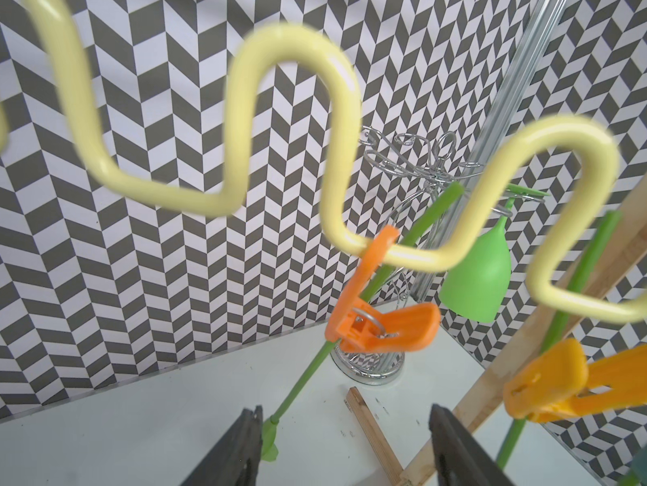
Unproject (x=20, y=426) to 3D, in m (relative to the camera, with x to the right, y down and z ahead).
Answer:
(-0.351, 0.198, 0.312)

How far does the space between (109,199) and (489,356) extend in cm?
70.5

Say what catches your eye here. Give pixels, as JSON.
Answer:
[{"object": "orange clothespin", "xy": [383, 326]}, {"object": "clothes hanger", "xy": [294, 40]}, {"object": "yellow clothespin", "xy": [576, 378]}]

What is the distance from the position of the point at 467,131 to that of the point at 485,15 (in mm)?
155

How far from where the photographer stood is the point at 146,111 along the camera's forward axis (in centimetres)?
26.2

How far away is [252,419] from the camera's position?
0.08m

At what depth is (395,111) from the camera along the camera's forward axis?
0.40 metres

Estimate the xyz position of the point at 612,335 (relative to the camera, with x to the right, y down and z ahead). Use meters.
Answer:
(0.455, 0.136, 0.404)

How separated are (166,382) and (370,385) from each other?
0.31 m

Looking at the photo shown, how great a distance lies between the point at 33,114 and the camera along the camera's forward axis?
8.99 inches

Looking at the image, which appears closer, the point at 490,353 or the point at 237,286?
the point at 237,286

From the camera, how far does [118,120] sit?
0.838 ft

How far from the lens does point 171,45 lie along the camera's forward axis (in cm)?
24.8

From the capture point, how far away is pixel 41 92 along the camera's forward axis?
22.5 centimetres

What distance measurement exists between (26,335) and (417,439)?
501 millimetres

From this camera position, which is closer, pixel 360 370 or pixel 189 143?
pixel 189 143

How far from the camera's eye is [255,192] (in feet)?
1.17

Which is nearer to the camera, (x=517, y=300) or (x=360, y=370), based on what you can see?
(x=360, y=370)
